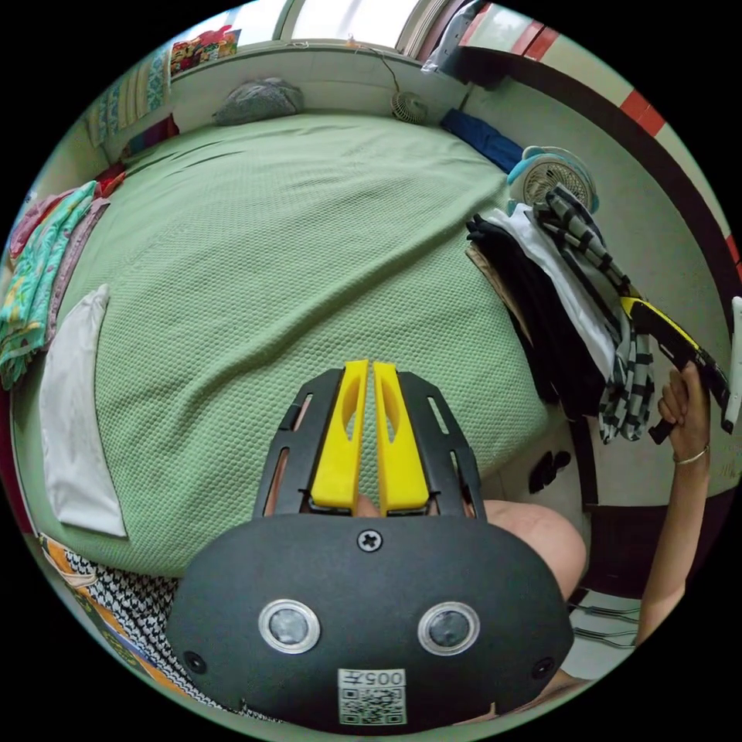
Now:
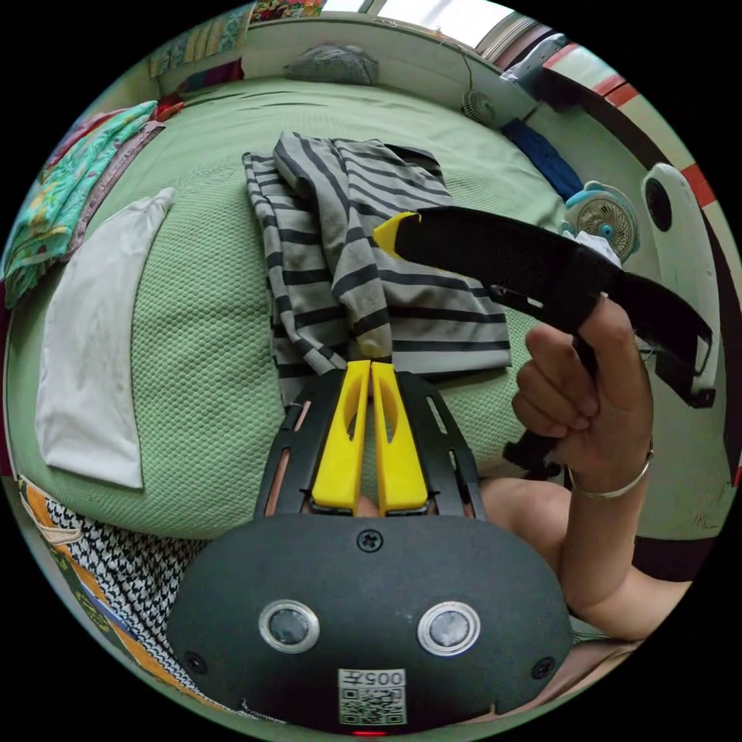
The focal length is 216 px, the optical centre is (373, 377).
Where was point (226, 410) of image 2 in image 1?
[165, 473]
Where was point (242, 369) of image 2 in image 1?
[169, 440]
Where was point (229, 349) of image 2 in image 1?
[157, 425]
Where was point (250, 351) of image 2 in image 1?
[171, 424]
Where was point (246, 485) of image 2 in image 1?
[192, 533]
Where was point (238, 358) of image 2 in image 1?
[164, 431]
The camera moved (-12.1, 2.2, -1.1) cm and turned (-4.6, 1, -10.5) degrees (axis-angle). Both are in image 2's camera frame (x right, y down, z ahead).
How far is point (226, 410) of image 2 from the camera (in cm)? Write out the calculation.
In image 1: (165, 473)
Lens distortion: too large to triangulate
Estimated depth ~ 17.9 cm
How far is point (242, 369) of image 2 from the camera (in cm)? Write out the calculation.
In image 1: (169, 440)
Lens distortion: too large to triangulate
Estimated depth ~ 18.6 cm
